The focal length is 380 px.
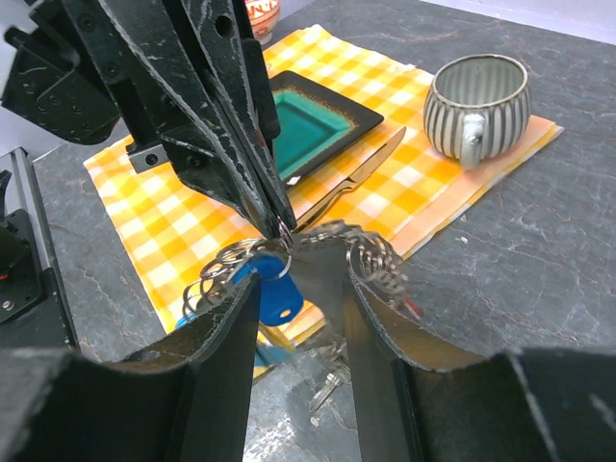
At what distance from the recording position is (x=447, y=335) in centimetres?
29.5

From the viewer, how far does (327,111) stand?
48.7 cm

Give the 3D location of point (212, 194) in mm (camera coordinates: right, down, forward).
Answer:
(-43, -17, 174)

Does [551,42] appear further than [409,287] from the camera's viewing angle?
Yes

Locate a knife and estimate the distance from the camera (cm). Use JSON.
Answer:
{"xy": [351, 184], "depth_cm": 41.4}

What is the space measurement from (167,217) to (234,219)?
9.1 cm

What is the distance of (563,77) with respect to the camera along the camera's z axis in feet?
1.47

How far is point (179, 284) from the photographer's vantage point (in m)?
0.38

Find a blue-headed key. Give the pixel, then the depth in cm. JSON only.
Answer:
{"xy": [281, 297], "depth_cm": 17.1}

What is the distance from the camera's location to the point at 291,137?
1.574 feet

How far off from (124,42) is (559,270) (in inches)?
13.32

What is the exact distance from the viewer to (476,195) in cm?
36.5

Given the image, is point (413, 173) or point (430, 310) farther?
point (413, 173)

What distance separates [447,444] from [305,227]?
0.34 meters

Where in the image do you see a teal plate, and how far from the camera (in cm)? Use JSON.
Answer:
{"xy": [308, 119], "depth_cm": 49.3}

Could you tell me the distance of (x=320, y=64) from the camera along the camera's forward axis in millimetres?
591

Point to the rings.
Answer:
[377, 261]

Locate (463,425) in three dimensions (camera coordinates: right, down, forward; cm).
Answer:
(1.9, 2.4, 4.6)

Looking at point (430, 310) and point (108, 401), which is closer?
point (108, 401)

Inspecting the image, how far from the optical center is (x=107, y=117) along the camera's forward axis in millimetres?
248

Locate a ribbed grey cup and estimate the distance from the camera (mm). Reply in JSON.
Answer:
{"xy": [478, 91], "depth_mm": 392}

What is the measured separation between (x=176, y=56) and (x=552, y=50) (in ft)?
1.75
